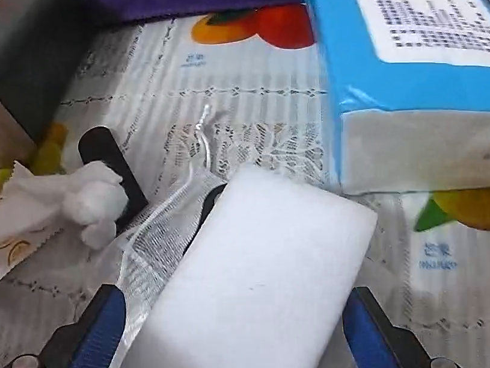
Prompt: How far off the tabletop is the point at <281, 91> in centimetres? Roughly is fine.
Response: 0 cm

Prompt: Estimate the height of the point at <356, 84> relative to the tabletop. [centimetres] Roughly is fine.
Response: 5 cm

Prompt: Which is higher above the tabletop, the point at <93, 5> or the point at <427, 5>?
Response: the point at <427, 5>

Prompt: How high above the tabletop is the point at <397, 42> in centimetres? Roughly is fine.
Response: 6 cm

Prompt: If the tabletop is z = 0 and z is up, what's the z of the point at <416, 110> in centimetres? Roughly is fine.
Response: 5 cm

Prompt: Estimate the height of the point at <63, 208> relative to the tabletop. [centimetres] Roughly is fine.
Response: 2 cm

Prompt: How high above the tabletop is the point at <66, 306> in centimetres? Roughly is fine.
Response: 0 cm

